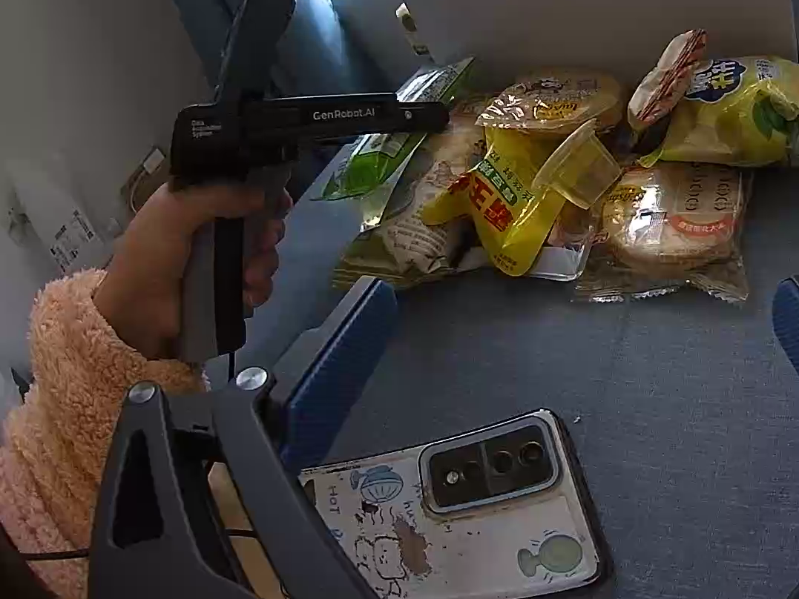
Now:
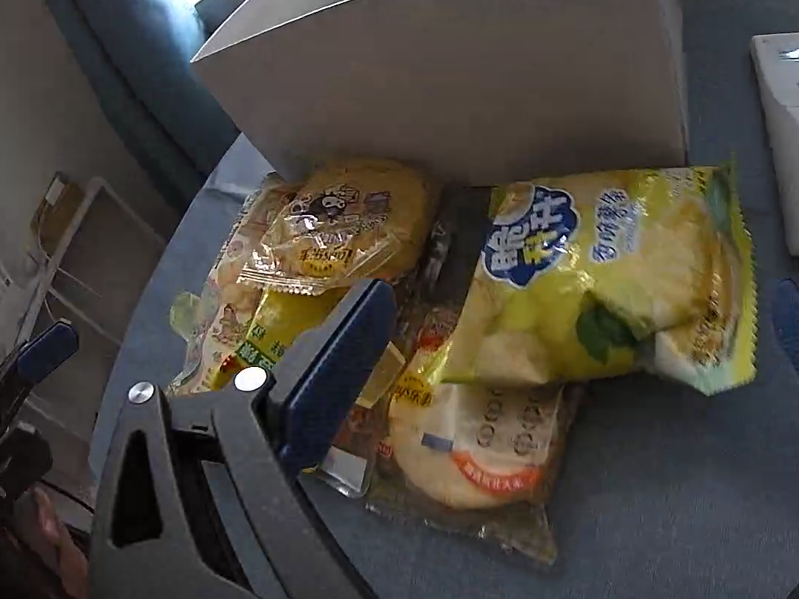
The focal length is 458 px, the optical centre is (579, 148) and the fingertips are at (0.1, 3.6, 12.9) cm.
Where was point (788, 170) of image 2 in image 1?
out of view
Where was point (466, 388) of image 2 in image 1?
[673, 176]
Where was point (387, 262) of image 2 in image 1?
[603, 113]
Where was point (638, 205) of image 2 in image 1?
[778, 66]
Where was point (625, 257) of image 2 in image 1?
[777, 81]
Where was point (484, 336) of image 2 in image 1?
[690, 131]
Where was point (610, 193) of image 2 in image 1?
[760, 60]
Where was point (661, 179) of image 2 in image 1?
[788, 60]
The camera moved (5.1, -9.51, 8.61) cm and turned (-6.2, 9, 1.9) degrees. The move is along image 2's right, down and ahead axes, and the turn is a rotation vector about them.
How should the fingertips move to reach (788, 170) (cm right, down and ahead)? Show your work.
In image 1: out of view, so can't triangulate
Depth ≈ 17.8 cm
Right of the camera ≈ 8.8 cm
Down from the camera ≈ 0.9 cm
From the fingertips = (right, down, depth) − fingertips = (8.8, 0.9, 17.8) − (0.1, 3.6, 12.9) = (8.7, -2.7, 4.9) cm
Between the fingers? no
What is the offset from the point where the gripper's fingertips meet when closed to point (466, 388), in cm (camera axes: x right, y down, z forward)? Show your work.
In image 1: (673, 176)
Lens distortion: too large to triangulate
Depth ≈ 14.5 cm
Right of the camera ≈ -4.1 cm
Down from the camera ≈ 8.7 cm
From the fingertips = (right, down, depth) − fingertips = (-4.1, 8.7, 14.5) − (0.1, 3.6, 12.9) = (-4.2, 5.1, 1.6) cm
Between the fingers? no
